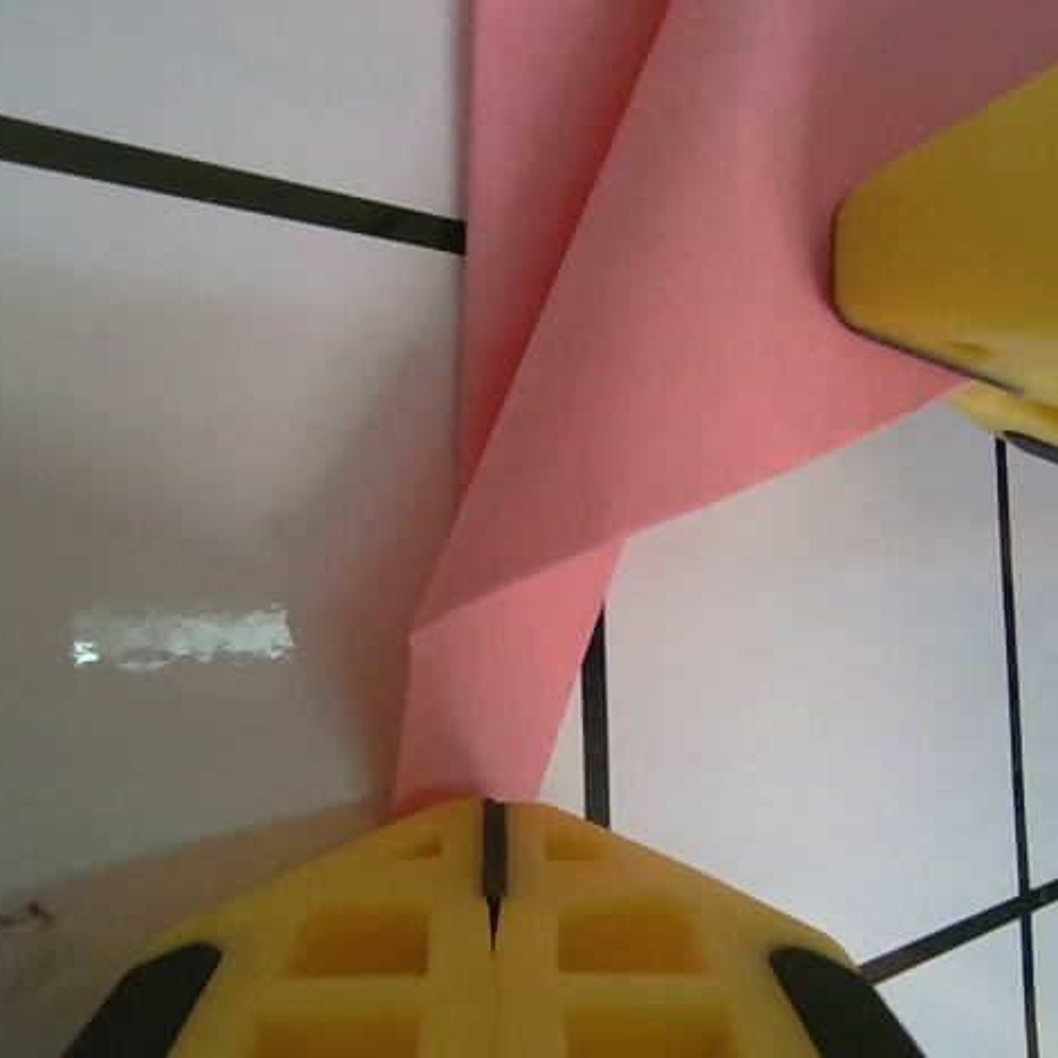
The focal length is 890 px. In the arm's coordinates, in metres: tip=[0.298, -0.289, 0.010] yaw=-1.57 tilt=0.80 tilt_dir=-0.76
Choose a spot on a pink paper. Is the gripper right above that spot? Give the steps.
Pink paper: at (673, 137)
Where the gripper would land: (474, 839)
Error right in the image ~ 0.017 m
Error up in the image ~ 0.078 m
Image right, in the arm's axes = (cos(yaw), sin(yaw)) = (cos(-1.57), sin(-1.57)) = (0.001, -1.000)
Image up, in the arm's axes = (-sin(yaw), cos(yaw)) = (1.000, 0.001)
Move = error right * image right + error up * image up = 0.017 * (0.001, -1.000) + 0.078 * (1.000, 0.001) = (0.078, -0.017) m
New position = tip + move = (0.298, -0.289) + (0.078, -0.017) = (0.376, -0.306) m
Distance to move = sqrt(0.078**2 + (-0.017)**2) = 0.080 m
Lined up (within 0.02 m)? 0.080 >= 0.02, so no
